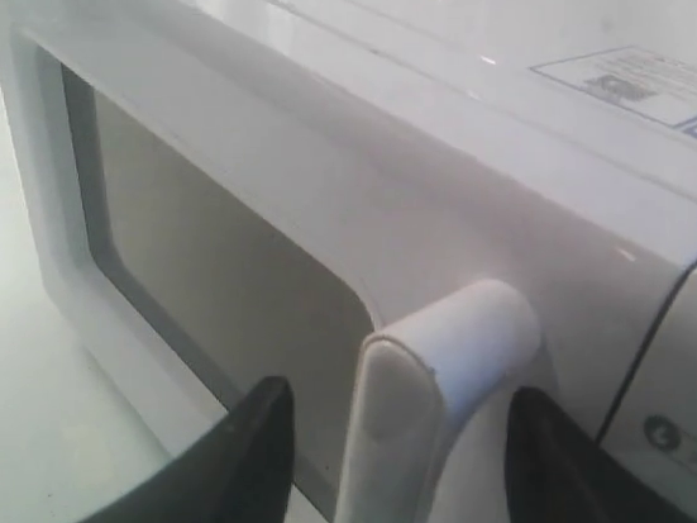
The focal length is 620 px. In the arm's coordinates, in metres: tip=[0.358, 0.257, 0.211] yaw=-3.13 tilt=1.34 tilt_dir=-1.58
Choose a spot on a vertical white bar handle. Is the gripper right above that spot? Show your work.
Vertical white bar handle: at (430, 418)
Going straight down, the gripper lands at: (400, 430)
Offset right in the image ≈ 0.003 m
Offset up in the image ≈ -0.014 m
Image right, in the arm's axes = (cos(yaw), sin(yaw)) = (cos(-3.13), sin(-3.13)) = (-1.000, -0.012)
Image up, in the arm's axes = (-sin(yaw), cos(yaw)) = (0.012, -1.000)
Move = offset right × image right + offset up × image up = 0.003 × (-1.000, -0.012) + (-0.014) × (0.012, -1.000) = (-0.003, 0.014) m
Target = tip + move = (0.358, 0.257) + (-0.003, 0.014) = (0.355, 0.271) m
Distance to move = √((-0.003)² + 0.014²) = 0.014 m
Lined up (within 0.02 m)? 0.014 < 0.02, so yes
